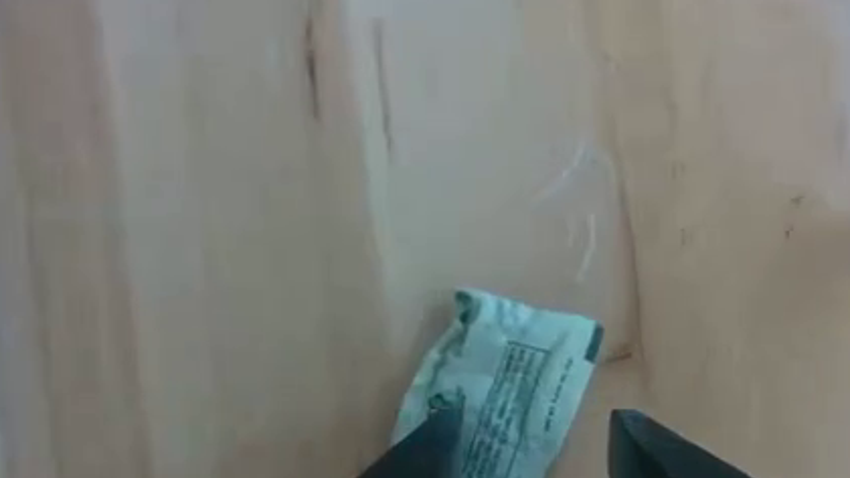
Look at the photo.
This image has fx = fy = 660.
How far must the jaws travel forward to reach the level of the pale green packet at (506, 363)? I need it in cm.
approximately 0.8 centimetres
